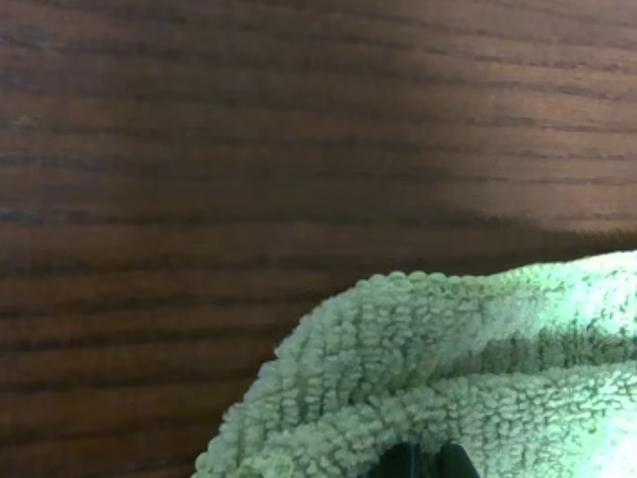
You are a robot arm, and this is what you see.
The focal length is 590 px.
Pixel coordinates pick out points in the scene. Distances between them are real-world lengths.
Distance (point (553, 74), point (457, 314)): 6 centimeters
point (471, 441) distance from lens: 10 centimeters
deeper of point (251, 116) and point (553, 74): Point (553, 74)
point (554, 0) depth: 12 centimeters
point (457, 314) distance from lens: 10 centimeters
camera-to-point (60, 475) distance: 9 centimeters
